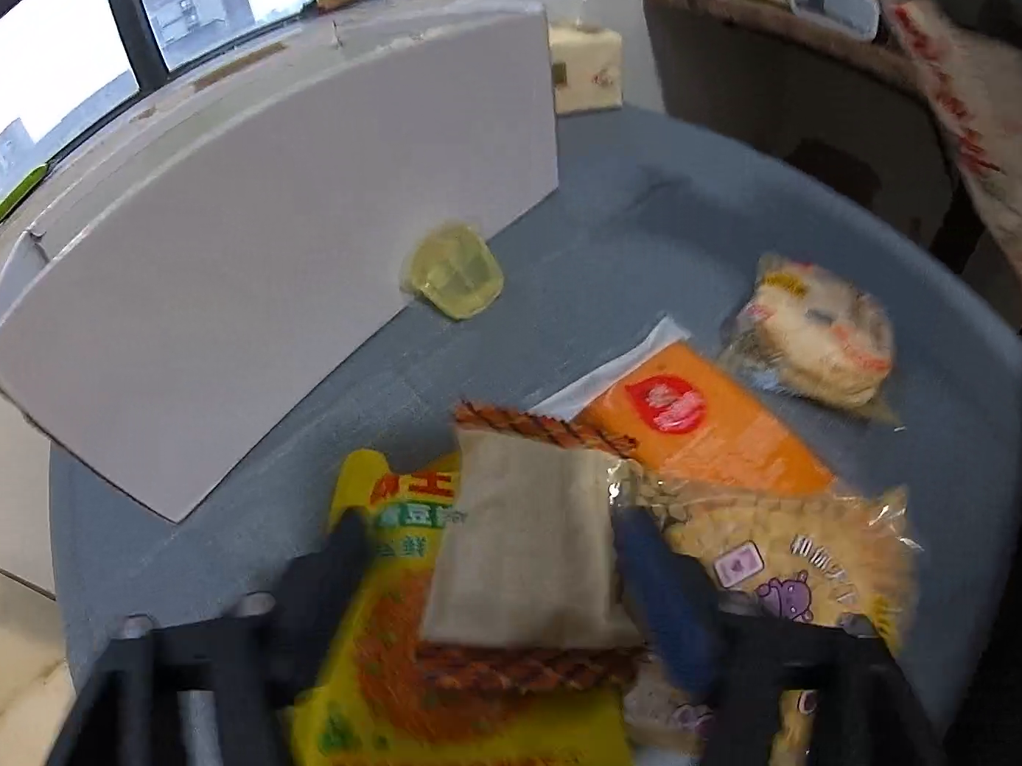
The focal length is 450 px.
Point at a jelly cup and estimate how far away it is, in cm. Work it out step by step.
Pixel: (455, 272)
Endpoints: (416, 245), (498, 296)
Size in the image = sqrt((498 - 416)**2 + (296 - 245)**2) = 97 px
Real size ~ 4.5 cm
Depth = focal length * real size / size in the image = 450 * 4.5 / 97 = 20.9 cm
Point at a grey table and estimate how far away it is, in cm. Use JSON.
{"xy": [654, 239], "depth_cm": 22.7}
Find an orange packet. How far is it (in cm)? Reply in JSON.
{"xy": [713, 431], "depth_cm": 14.4}
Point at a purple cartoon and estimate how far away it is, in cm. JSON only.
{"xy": [809, 549], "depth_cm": 9.8}
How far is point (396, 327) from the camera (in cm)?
20.9
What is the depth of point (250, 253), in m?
0.136
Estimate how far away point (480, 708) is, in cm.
8.8
